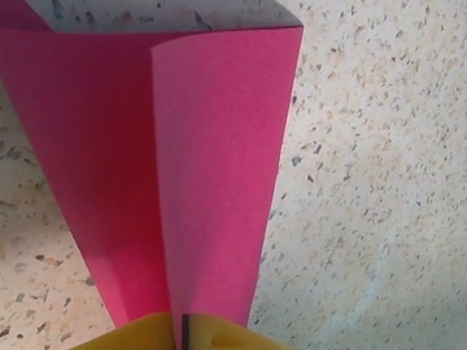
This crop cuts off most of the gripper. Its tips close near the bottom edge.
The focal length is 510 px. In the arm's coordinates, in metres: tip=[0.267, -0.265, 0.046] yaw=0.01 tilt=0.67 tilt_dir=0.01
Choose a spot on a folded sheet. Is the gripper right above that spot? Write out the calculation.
Folded sheet: pixel (152, 157)
Going straight down, the gripper lands at: (109, 266)
Gap right in the image ~ 0.009 m
Gap up in the image ~ 0.026 m
Image right, in the arm's axes = (cos(yaw), sin(yaw)) = (cos(0.01), sin(0.01)) = (1.000, 0.010)
Image up, in the arm's axes = (-sin(yaw), cos(yaw)) = (-0.010, 1.000)
Move = gap right * image right + gap up * image up = 0.009 * (1.000, 0.010) + 0.026 * (-0.010, 1.000) = (0.009, 0.026) m
New position = tip + move = (0.267, -0.265) + (0.009, 0.026) = (0.276, -0.239) m
Distance to move = sqrt(0.009**2 + 0.026**2) = 0.028 m
Lined up (within 0.02 m)? 0.028 >= 0.02, so no
